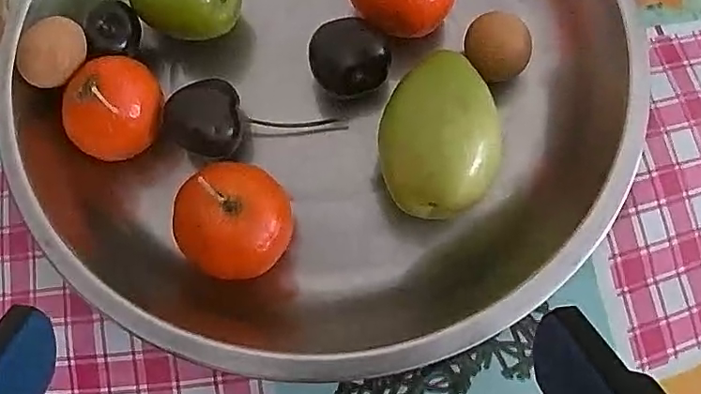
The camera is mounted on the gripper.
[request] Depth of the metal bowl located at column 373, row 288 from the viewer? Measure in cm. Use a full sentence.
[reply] The metal bowl located at column 373, row 288 has a depth from the camera of 17.8 centimeters.
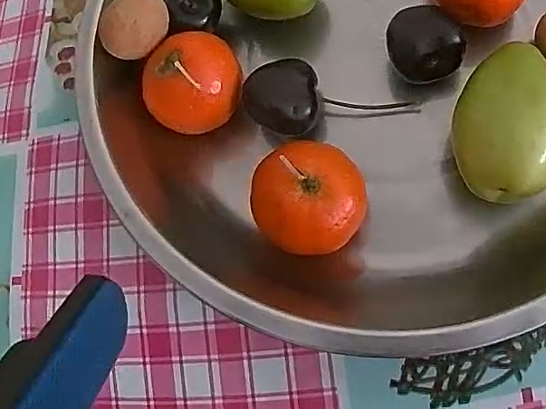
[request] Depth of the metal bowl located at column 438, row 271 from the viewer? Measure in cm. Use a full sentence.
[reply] The metal bowl located at column 438, row 271 has a depth from the camera of 17.7 centimeters.
